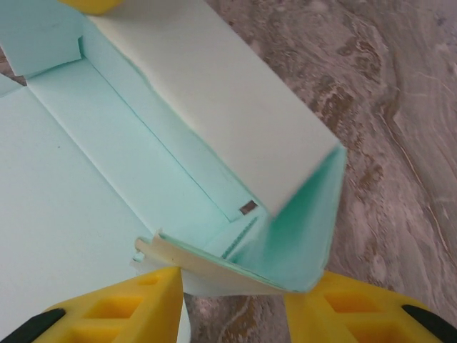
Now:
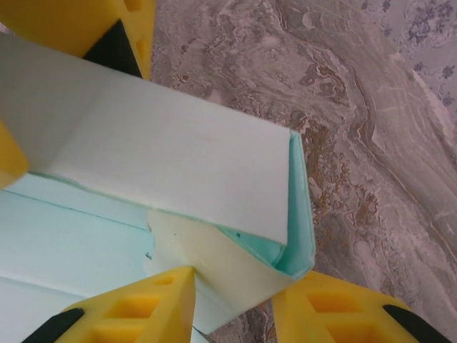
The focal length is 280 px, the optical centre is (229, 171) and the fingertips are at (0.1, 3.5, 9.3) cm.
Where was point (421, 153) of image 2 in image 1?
[439, 142]
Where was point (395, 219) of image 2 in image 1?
[396, 192]
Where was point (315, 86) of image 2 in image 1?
[352, 58]
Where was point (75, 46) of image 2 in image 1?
out of view
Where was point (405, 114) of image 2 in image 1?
[434, 104]
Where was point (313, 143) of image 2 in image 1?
[336, 109]
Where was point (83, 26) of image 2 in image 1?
out of view
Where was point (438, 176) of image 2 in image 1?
[448, 166]
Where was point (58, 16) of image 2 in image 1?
out of view
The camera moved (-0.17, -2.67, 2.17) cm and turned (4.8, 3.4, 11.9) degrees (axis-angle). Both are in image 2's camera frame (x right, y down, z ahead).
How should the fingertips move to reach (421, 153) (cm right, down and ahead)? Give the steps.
In image 1: (439, 142)
Lens distortion: small
Corrected for the turn = (439, 142) rotated by (-4.8, -3.4, -11.9) degrees = (405, 127)
Parallax in y = 127 − 153 = -26 px
Pixels from centre = 127 − 171 = -44 px
Depth = (focal length × move down − pixels from centre × move ahead) ÷ parallax = (280 × (-2.67) − (-44) × 2.17) ÷ (-26) = (-747.6 − (-95.48)) ÷ (-26) = -652.12 ÷ (-26) = 25.1 cm
Right of the camera ≈ 17.5 cm
Down from the camera ≈ -1.7 cm
Offset = (right, down, depth) − fingertips = (17.5, -1.7, 25.1) − (0.1, 3.5, 9.3) = (17.4, -5.2, 15.8) cm
If I closed now, would that point be between the fingertips? no
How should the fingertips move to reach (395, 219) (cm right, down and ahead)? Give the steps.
In image 1: (396, 192)
Lens distortion: small
Corrected for the turn = (396, 192) rotated by (-4.8, -3.4, -11.9) degrees = (378, 182)
Parallax in y = 182 − 219 = -37 px
Pixels from centre = 182 − 171 = 11 px
Depth = (focal length × move down − pixels from centre × move ahead) ÷ parallax = (280 × (-2.67) − 11 × 2.17) ÷ (-37) = (-747.6 − 23.87) ÷ (-37) = -771.47 ÷ (-37) = 20.9 cm
Right of the camera ≈ 12.6 cm
Down from the camera ≈ 3.6 cm
Offset = (right, down, depth) − fingertips = (12.6, 3.6, 20.9) − (0.1, 3.5, 9.3) = (12.5, 0.1, 11.6) cm
If I closed now, would that point be between the fingertips? no
